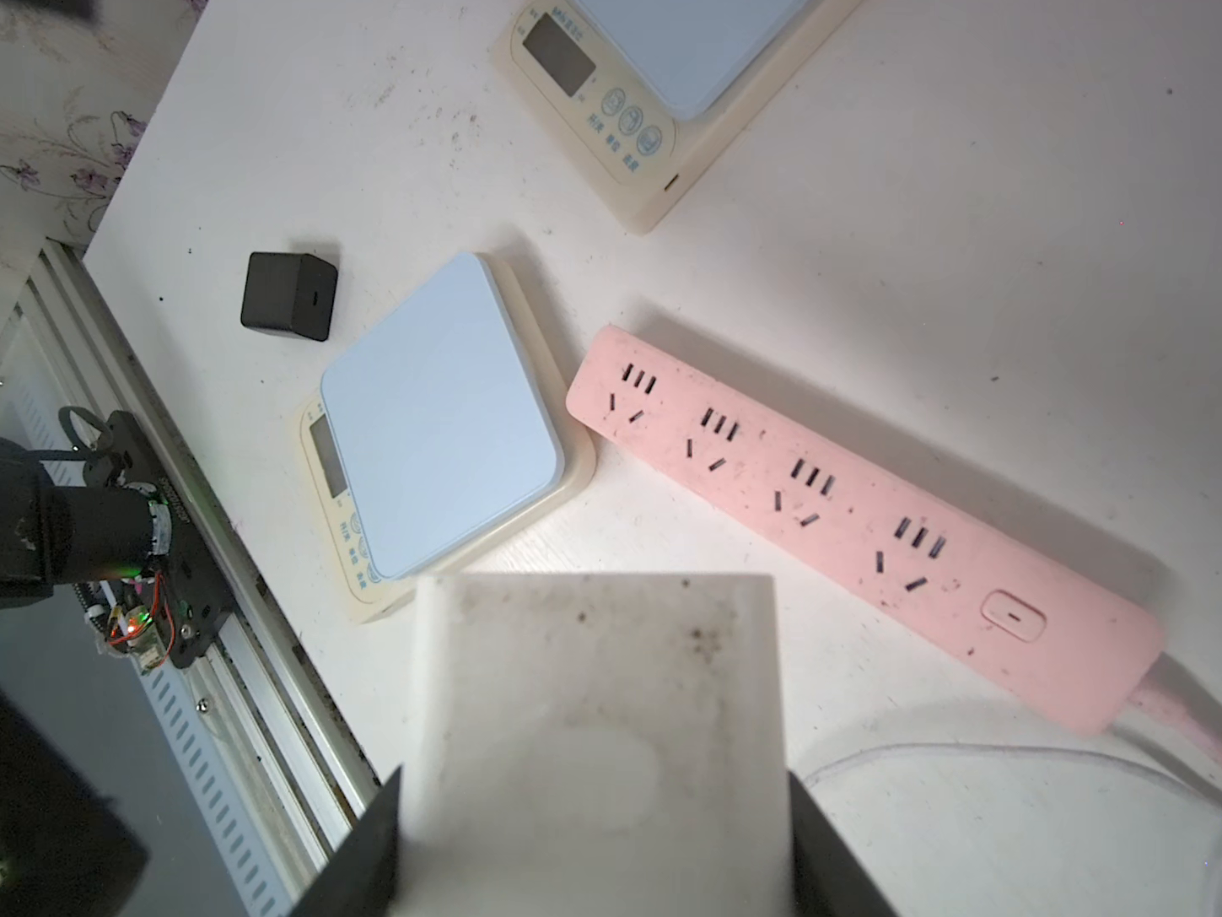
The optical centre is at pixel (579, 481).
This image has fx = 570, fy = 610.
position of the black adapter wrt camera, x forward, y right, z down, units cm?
(35.3, -19.0, -10.5)
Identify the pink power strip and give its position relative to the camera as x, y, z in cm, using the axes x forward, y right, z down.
(21.7, 10.0, 0.8)
